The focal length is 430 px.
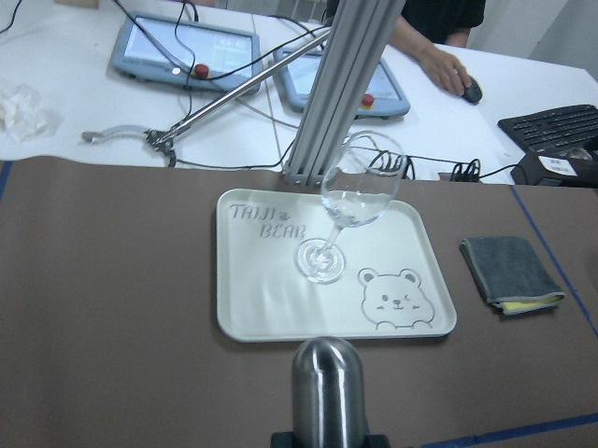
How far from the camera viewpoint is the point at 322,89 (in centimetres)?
53.8

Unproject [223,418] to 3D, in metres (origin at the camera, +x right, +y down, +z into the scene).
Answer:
(-0.075, 0.190, 0.430)

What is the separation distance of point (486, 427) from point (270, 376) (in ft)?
0.833

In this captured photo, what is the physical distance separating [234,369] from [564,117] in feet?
3.957

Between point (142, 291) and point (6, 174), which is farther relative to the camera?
point (6, 174)

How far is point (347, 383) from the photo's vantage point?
14.6 centimetres

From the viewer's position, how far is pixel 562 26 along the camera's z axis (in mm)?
2037

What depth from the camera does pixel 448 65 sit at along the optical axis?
3.801 ft

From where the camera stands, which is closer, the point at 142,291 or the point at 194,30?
the point at 142,291

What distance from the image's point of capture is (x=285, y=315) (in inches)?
20.37

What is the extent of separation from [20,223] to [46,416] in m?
0.230

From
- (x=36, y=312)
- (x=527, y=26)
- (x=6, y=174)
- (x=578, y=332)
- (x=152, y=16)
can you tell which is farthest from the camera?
(x=527, y=26)

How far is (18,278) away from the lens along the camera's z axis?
0.466 metres

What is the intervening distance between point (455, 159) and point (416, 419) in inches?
26.39

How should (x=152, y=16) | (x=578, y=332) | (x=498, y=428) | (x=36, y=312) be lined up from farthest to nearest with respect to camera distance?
(x=152, y=16), (x=578, y=332), (x=498, y=428), (x=36, y=312)

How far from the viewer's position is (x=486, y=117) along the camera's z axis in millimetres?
1146

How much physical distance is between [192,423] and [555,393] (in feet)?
1.452

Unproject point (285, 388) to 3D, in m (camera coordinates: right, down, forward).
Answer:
(-0.015, 0.173, 0.464)

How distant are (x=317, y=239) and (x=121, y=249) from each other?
0.251m

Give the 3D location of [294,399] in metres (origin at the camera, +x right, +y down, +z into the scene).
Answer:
(-0.002, 0.060, 0.152)

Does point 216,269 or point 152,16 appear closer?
point 216,269

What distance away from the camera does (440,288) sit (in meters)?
0.597

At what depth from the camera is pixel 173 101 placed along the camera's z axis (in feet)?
2.864
